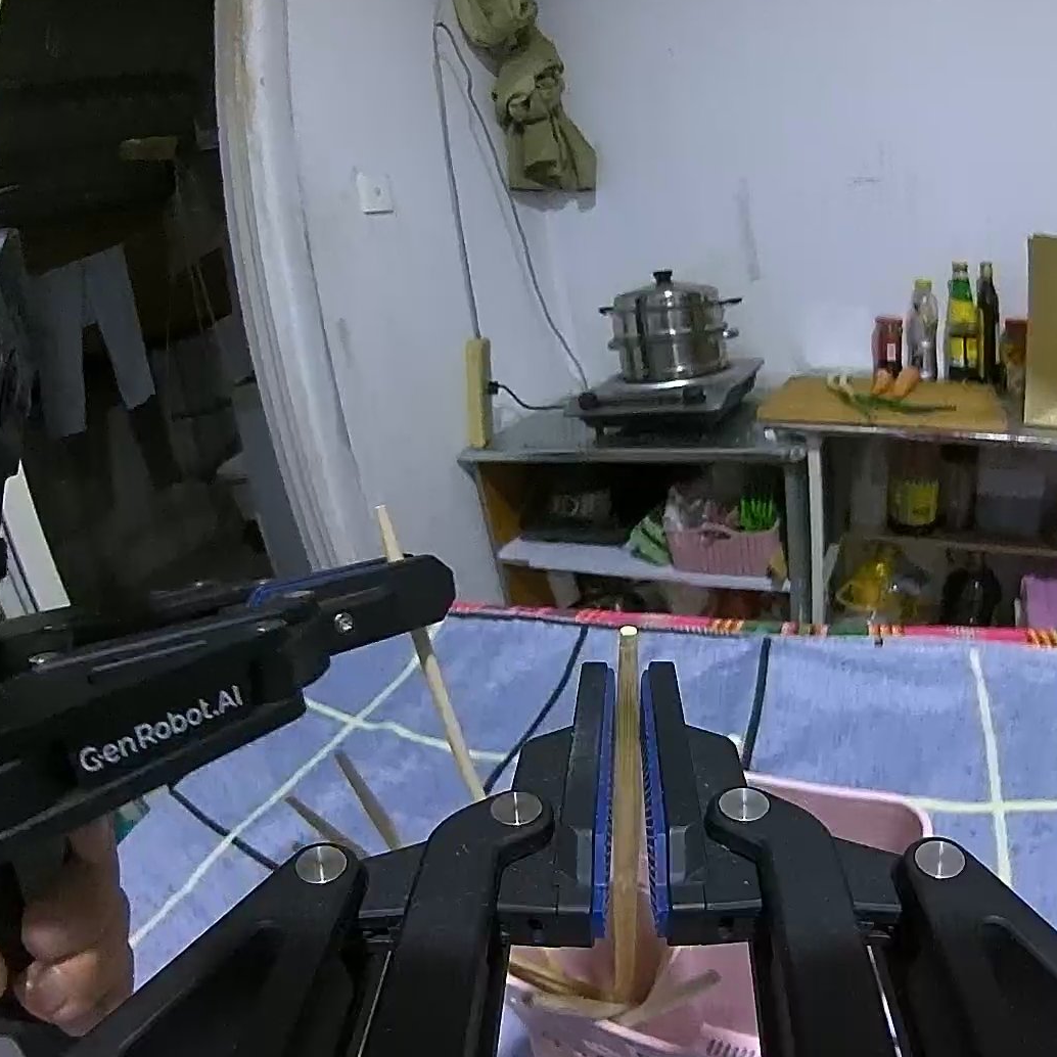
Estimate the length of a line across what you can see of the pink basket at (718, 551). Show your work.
Real size ≈ 21.9 cm
Edge pixels: (669, 549), (780, 551)
Size in pixels = √((780 − 669)² + (551 − 549)²) = 111 px
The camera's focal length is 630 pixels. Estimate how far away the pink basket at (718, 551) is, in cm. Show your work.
Distance = focal length × real size ÷ size in pixels = 630 × 21.9 ÷ 111 = 124.3 cm
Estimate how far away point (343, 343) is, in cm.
106.5
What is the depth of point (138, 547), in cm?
262.4
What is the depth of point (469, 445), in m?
1.363
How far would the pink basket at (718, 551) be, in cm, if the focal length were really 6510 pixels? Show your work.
Distance = focal length × real size ÷ size in pixels = 6510 × 21.9 ÷ 111 = 1284.4 cm
